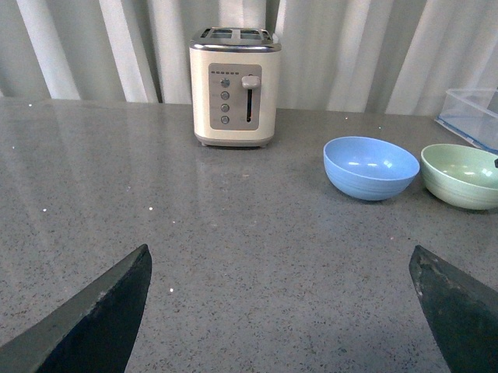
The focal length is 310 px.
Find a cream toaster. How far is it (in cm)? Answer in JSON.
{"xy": [234, 61], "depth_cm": 48.4}
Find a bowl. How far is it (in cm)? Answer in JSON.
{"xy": [369, 169], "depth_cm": 50.2}
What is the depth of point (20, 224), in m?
0.378
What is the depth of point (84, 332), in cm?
6.6
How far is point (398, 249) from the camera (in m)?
0.368
